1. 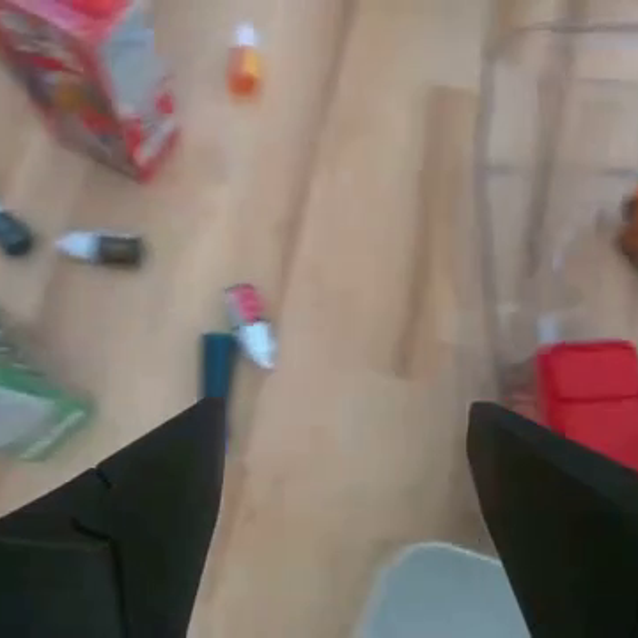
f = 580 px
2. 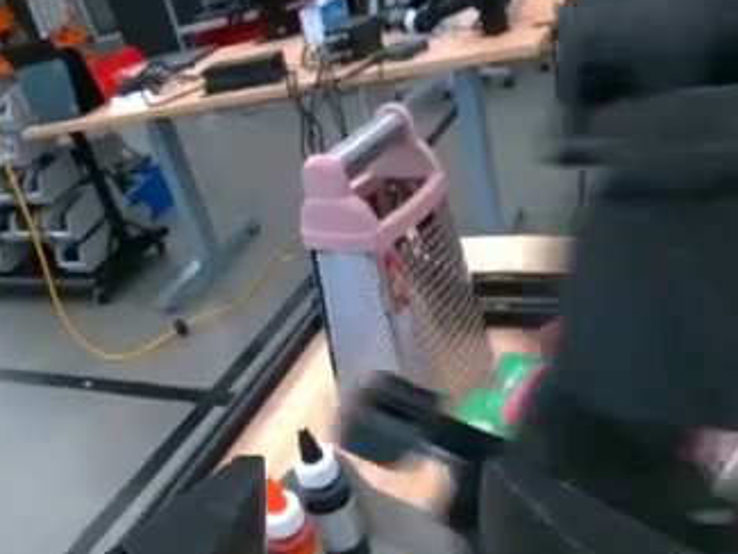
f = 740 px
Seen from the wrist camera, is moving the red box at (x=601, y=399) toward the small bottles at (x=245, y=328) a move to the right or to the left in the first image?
Left
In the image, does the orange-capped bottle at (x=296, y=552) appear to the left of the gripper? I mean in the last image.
Yep
